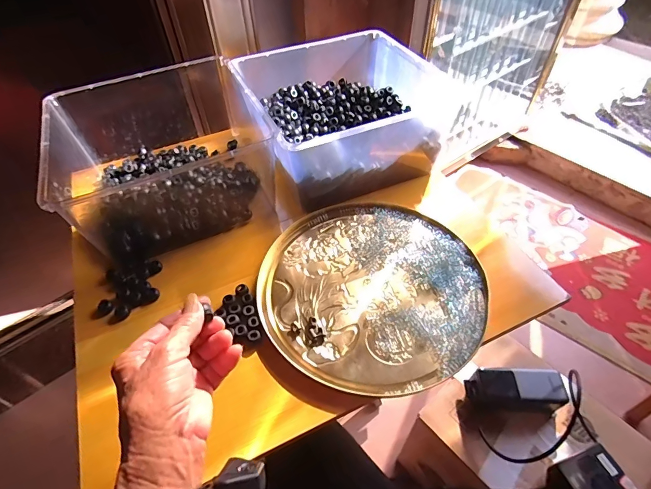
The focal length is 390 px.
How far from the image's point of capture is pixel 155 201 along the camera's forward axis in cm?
57.0

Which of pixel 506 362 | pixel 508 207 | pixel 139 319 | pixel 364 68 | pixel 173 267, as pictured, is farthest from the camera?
pixel 508 207

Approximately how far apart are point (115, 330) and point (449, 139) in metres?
1.095

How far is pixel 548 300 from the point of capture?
542mm

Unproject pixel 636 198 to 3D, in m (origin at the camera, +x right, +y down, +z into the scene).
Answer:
(1.004, -0.147, 1.253)

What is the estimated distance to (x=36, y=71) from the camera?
4.836ft

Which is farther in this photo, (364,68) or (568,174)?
(568,174)

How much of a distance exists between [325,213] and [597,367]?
0.858 metres

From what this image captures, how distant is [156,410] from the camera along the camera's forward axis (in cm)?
25.4

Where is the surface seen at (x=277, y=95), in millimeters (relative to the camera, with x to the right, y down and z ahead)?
(-91, -280, 732)

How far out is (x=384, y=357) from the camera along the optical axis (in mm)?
458

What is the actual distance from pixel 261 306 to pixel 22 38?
5.200 ft

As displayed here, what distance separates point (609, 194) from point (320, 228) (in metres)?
1.207

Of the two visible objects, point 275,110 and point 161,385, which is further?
point 275,110

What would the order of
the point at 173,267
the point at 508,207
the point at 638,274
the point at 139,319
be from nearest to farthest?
1. the point at 139,319
2. the point at 173,267
3. the point at 638,274
4. the point at 508,207

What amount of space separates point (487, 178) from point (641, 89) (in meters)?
1.087

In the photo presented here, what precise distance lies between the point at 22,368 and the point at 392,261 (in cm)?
120.2

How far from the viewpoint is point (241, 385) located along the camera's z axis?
441mm

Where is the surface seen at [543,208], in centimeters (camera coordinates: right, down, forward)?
(74.8, -12.4, 133.1)

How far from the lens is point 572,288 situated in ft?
3.637

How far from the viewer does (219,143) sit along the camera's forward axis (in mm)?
739

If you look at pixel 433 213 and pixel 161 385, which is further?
pixel 433 213

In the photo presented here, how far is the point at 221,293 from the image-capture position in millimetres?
515
